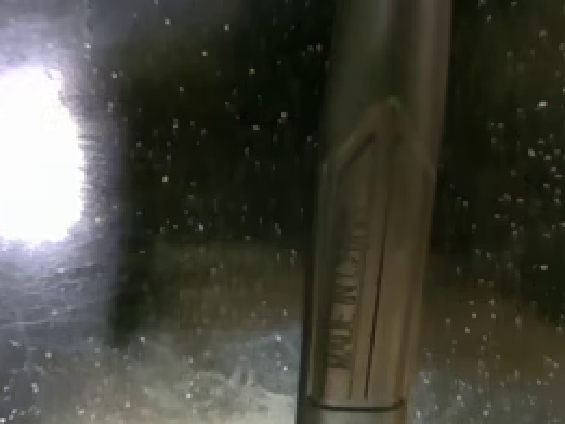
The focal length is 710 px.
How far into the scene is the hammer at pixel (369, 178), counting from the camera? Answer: 8.7 cm.
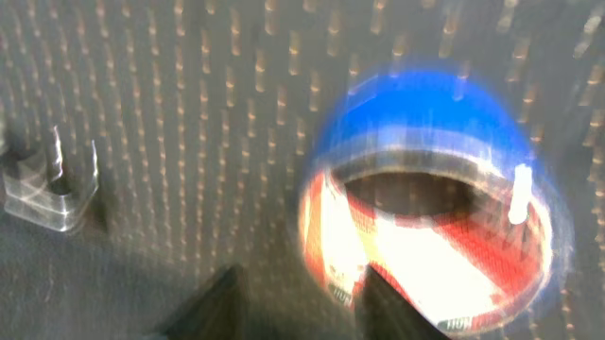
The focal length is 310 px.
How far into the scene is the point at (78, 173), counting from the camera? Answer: 22.4 cm.
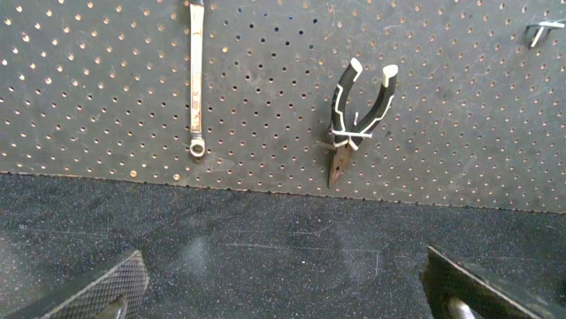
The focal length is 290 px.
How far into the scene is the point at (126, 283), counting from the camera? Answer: 8.9 cm.
